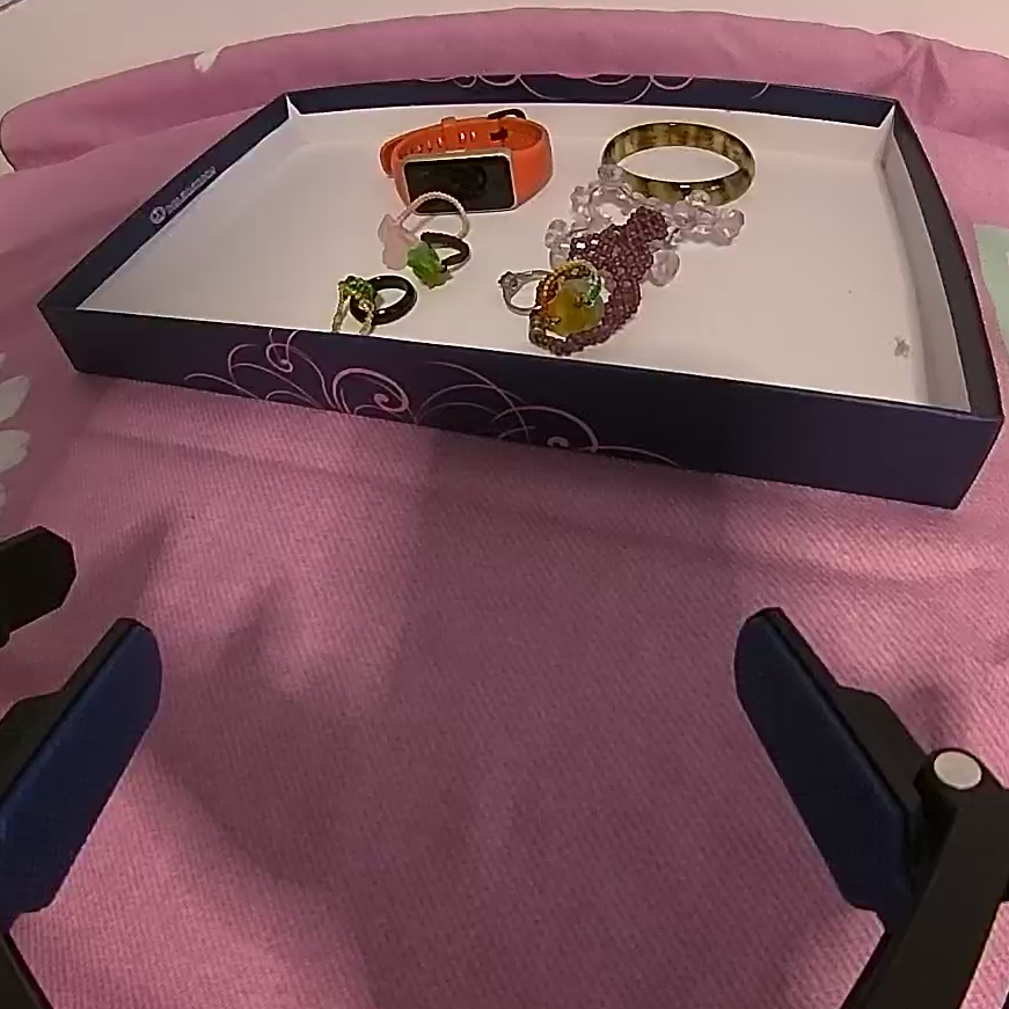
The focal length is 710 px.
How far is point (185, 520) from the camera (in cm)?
18.5
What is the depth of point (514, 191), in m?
0.254
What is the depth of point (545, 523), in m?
0.163
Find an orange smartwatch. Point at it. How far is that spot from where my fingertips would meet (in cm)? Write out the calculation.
Where the fingertips would meet: at (449, 622), depth ≈ 12.9 cm
Orange smartwatch: at (482, 160), depth ≈ 24.7 cm
Forward = object depth - fingertip depth = 24.7 - 12.9 = 11.8 cm
Right of the fingertips ≈ 1.3 cm
Down from the fingertips ≈ -13.3 cm
Total distance = √(forward² + right² + down²) = √(11.8² + 1.3² + (-13.3)²) = 17.8 cm
